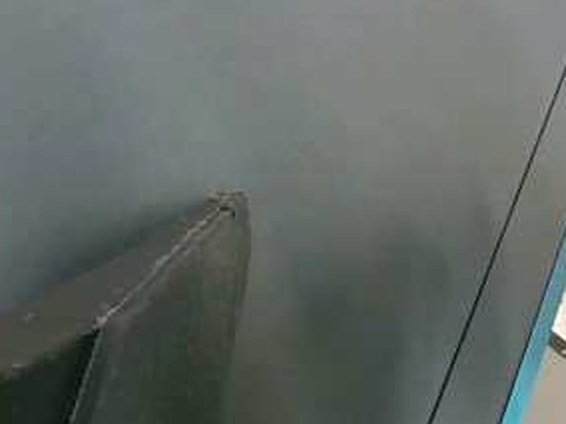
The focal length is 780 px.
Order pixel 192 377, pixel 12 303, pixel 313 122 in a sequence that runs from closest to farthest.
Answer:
pixel 192 377
pixel 12 303
pixel 313 122

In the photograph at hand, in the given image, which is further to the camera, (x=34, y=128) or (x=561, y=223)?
(x=561, y=223)

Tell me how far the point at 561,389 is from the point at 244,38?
423 millimetres

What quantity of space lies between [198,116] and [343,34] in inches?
1.56

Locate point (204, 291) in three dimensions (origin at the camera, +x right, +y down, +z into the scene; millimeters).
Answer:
(-12, 12, 127)

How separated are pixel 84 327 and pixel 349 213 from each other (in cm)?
8.5

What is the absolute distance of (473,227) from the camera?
17.5 centimetres

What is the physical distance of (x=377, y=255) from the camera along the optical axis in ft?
0.55

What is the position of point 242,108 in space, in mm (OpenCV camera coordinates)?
(-8, -22, 164)

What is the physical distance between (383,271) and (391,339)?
0.046 feet

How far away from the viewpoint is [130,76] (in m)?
0.16

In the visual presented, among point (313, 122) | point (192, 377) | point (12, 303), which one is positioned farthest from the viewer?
point (313, 122)

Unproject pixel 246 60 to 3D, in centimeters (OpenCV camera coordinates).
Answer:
(-0.8, -3.2, 16.7)

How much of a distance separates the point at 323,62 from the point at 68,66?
0.174ft

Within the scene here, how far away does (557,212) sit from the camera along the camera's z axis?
0.602 feet

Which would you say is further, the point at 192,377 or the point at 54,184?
the point at 54,184

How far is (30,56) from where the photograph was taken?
0.15 metres

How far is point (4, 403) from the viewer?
2.76 inches

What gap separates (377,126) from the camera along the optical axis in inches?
6.81

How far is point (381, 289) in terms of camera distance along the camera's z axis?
0.543ft

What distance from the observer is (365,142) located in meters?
0.17

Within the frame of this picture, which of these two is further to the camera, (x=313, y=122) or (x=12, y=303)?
(x=313, y=122)

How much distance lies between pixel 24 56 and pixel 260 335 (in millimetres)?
69
